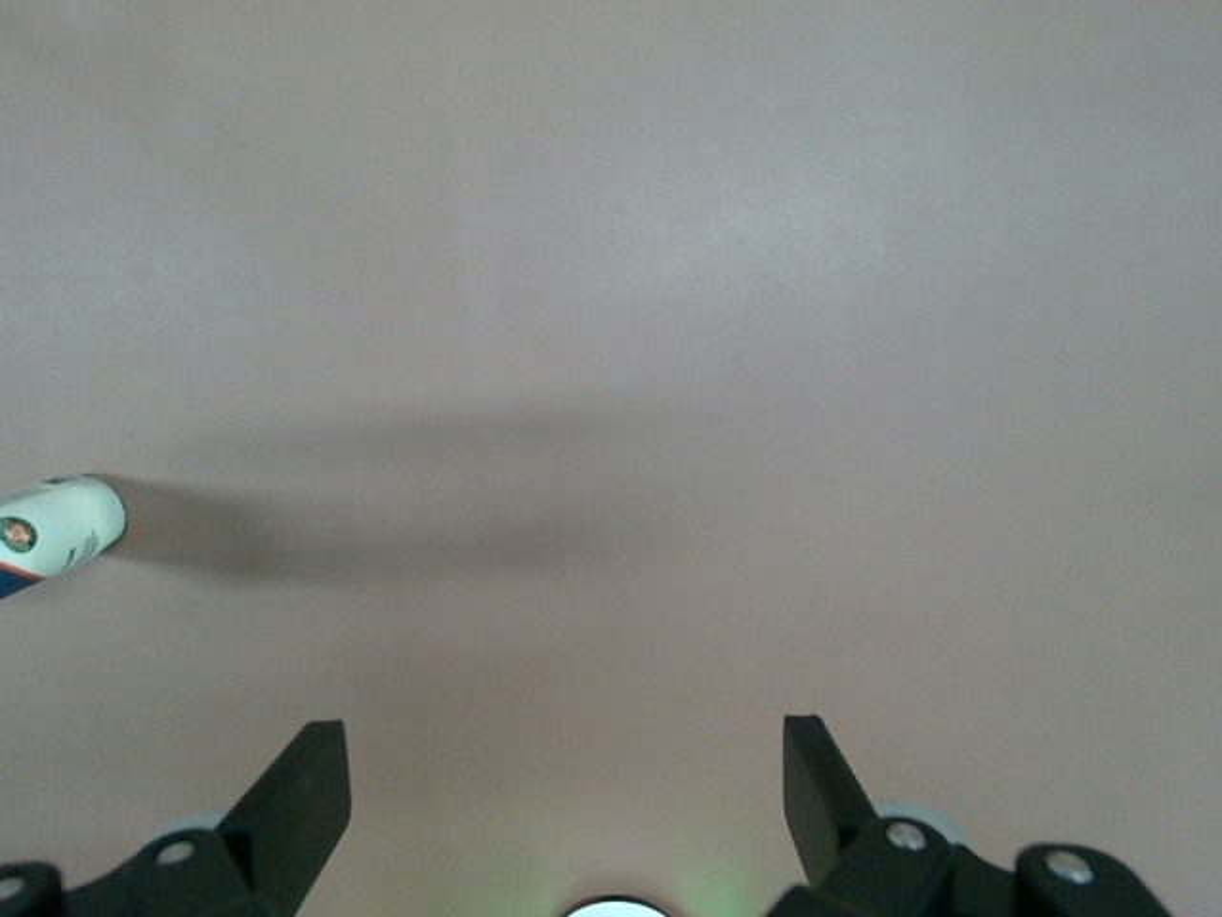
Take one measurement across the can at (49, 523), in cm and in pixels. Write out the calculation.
True size ≈ 7.0 cm
Edge pixels: (33, 485), (69, 567)
Size in the image = sqrt((69 - 33)^2 + (567 - 485)^2) = 90 px
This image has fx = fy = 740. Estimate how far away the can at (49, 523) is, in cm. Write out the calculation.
Depth = focal length * true size / size in the image = 740 * 7.0 / 90 = 57.6 cm
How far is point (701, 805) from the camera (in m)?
0.677
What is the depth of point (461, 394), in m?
0.608
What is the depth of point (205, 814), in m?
0.694
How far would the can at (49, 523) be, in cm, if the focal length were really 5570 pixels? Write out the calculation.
Depth = focal length * true size / size in the image = 5570 * 7.0 / 90 = 433.2 cm
